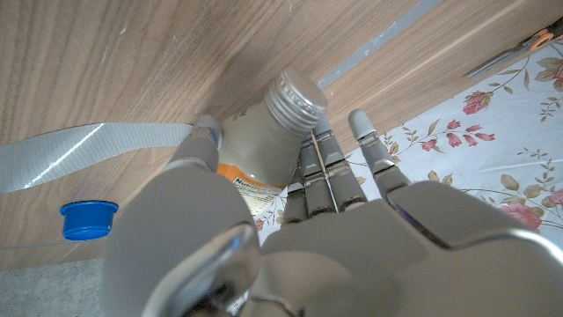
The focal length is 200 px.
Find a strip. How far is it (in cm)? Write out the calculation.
Pixel: (84, 151)
Edges: (86, 125), (97, 162)
Span in pixels = sqrt((97 - 86)**2 + (162 - 125)**2) = 39 px
Real span ~ 4.6 cm
Depth = focal length * real span / span in pixels = 200 * 4.6 / 39 = 23.6 cm
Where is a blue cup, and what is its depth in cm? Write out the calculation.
Pixel: (88, 218)
Edges: (88, 201), (91, 240)
Span in pixels = sqrt((91 - 88)**2 + (240 - 201)**2) = 39 px
Real span ~ 7.3 cm
Depth = focal length * real span / span in pixels = 200 * 7.3 / 39 = 37.4 cm
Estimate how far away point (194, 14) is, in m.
0.16
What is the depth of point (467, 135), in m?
0.37
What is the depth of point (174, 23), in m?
0.16
